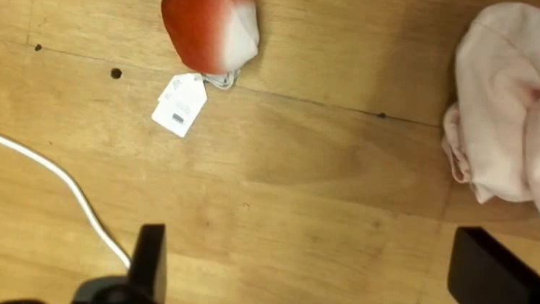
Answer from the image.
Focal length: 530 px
* **farther of the turnip plushie @ <208, 14> and pixel <315, 38>:** Pixel <315, 38>
* **depth of pixel <428, 229>:** 46 cm
* **sensor-to-pixel <280, 124> distance:** 44 cm
* **the turnip plushie @ <208, 14> / pixel <428, 229> distance:** 25 cm
* **depth to pixel <286, 48>:** 44 cm
